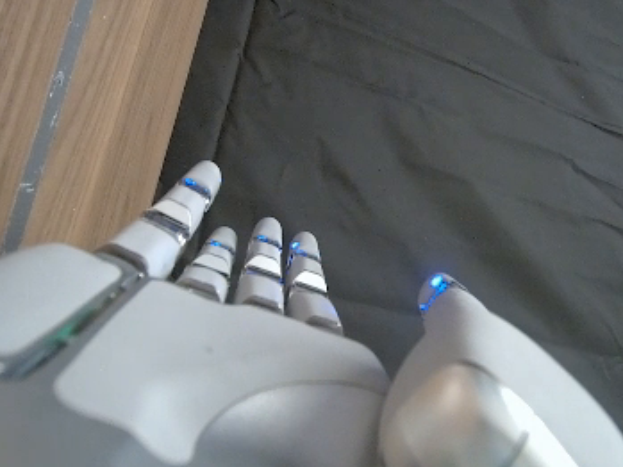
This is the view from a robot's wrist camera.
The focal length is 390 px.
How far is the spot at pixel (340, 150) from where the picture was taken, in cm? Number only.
56.6
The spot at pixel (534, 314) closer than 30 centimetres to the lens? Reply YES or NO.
NO.
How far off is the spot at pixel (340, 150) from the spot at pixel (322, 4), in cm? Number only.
21.3
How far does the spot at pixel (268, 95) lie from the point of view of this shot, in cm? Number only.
55.3
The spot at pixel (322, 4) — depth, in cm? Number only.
58.3
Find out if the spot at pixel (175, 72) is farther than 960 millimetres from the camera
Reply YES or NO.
NO.
